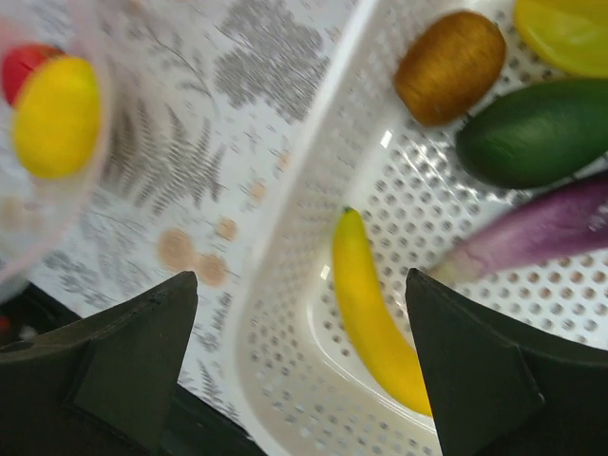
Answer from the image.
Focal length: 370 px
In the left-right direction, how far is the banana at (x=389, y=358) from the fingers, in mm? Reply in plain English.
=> The side offset from the fingertips to the banana at (x=389, y=358) works out to 57 mm right.
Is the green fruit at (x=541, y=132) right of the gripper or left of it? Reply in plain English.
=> From the hand's current position, the green fruit at (x=541, y=132) is to the right.
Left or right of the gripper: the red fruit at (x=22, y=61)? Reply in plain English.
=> In the photo, the red fruit at (x=22, y=61) is found to the left of the gripper.
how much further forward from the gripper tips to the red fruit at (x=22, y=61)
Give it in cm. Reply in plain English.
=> Along the gripper's pointing direction, the red fruit at (x=22, y=61) lies ahead of the fingertips by 22.9 cm.
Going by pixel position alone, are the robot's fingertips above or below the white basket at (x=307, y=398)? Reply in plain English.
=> In the photo, the robot's fingertips are above the white basket at (x=307, y=398).
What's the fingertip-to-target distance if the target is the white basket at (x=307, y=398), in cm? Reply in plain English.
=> Right now, the white basket at (x=307, y=398) is 14.6 cm from the gripper tips.
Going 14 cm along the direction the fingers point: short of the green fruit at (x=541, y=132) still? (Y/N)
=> N
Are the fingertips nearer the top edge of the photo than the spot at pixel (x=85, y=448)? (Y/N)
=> Y.
